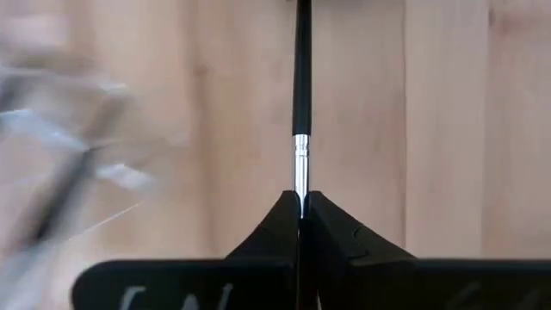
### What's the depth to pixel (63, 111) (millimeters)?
198 mm or so.

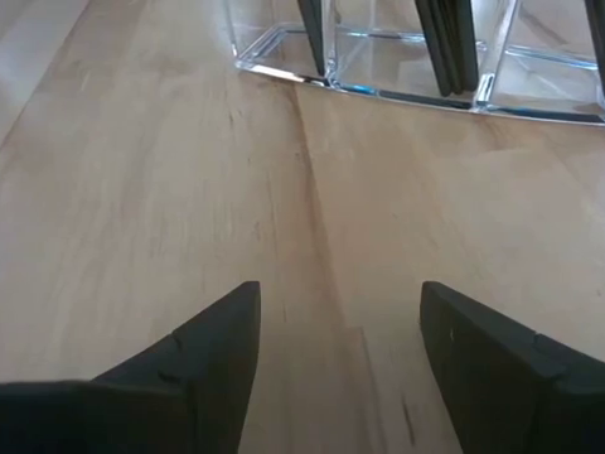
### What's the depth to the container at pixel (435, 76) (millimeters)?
185 mm or so.

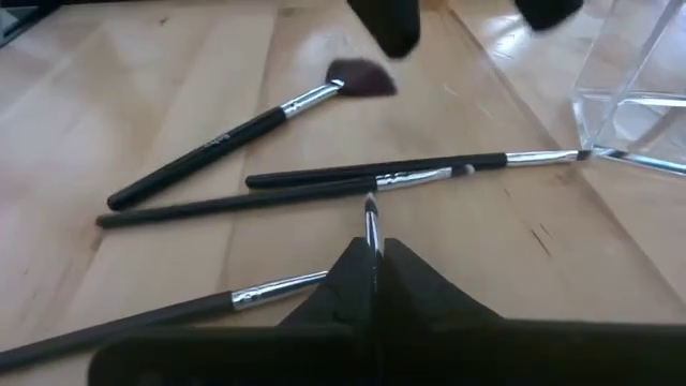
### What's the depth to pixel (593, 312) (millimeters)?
126 mm or so.

